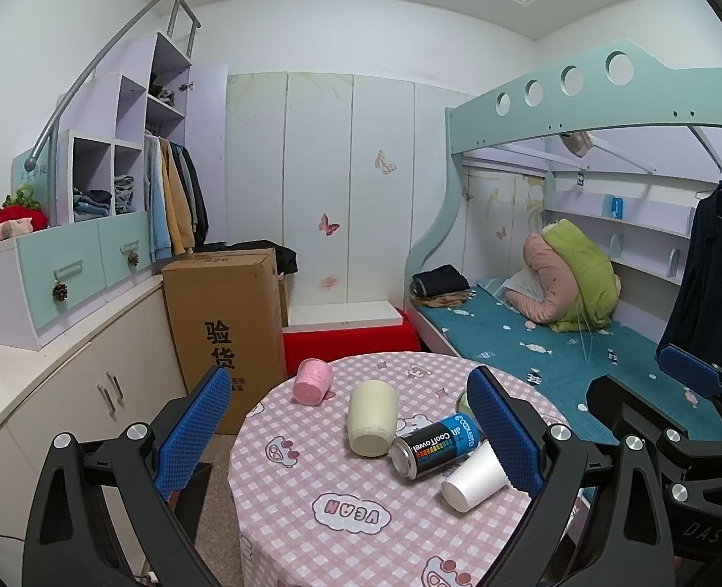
Question: From this vantage point, how far off is the spot at <239, 299>?
Answer: 42.7 inches

Question: Say whether the pink checked cloth near <349, 509> is located less than 9.2 inches from the camera that shot this.
Answer: no

Question: Which sits in front relative to the camera, the cardboard box near <227, 331> or the spot at <338, 168>?
Answer: the cardboard box near <227, 331>

Question: Which has the larger distance to the camera, the bunk bed near <571, 336> or the small pink cup near <312, 381>?
Answer: the bunk bed

Question: distance from camera to the white paper cup near <473, 470>?
Answer: 12.0 inches

Question: Roughly how far is the cardboard box near <227, 331> from the small pink cup near <312, 381> in the actual scene?
Answer: 29.6 inches

Question: Estimate depth: the cream cup near <372, 423>.
Answer: 15.4 inches

Question: For this image, determine the depth of the spot at <571, 305>.
Answer: 52.9 inches

